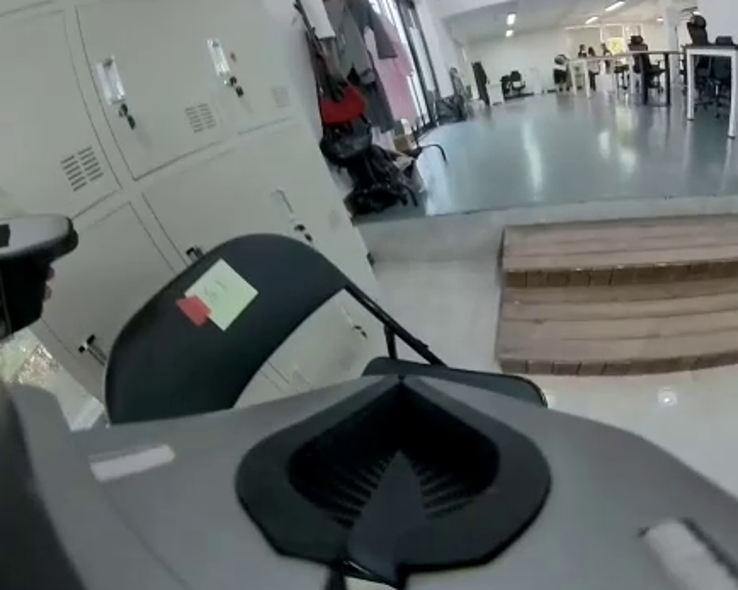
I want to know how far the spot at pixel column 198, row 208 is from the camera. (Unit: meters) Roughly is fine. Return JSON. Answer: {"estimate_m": 0.51}
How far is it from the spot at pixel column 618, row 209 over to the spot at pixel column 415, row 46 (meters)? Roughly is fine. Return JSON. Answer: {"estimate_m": 4.45}
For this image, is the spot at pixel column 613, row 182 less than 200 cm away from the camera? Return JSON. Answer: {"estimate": true}
